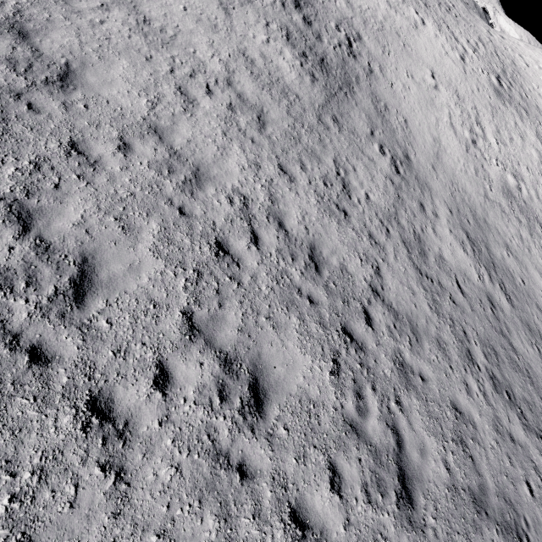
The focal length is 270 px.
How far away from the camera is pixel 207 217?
7180 mm

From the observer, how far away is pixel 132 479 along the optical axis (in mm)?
4297

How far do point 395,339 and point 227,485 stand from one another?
5.94 m

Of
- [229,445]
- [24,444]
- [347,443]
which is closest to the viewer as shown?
[24,444]

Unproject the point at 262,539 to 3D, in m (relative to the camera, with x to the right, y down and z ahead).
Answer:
(-0.14, 4.61, 4.64)

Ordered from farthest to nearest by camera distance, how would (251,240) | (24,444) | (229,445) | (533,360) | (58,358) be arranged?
(533,360)
(251,240)
(229,445)
(58,358)
(24,444)

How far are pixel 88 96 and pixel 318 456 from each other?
10444 millimetres

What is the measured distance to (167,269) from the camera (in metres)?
6.07

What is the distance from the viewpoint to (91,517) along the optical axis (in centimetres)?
393

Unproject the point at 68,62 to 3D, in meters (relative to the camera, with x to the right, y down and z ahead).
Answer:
(-5.54, -5.70, 7.40)

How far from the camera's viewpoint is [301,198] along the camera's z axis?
917 centimetres

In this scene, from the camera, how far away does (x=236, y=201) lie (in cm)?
788

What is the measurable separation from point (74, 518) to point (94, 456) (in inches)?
28.6

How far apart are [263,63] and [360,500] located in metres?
14.9

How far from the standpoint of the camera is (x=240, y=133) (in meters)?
9.19

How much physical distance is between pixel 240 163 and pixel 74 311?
613 cm

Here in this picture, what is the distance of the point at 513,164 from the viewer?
2008 centimetres

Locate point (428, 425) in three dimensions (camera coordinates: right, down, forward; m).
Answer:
(4.22, 4.15, 7.27)

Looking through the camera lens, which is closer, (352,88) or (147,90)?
(147,90)

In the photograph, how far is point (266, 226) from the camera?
7.96m

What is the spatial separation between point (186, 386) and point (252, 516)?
248 centimetres

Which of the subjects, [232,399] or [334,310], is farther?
[334,310]

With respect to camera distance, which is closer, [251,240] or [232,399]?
[232,399]
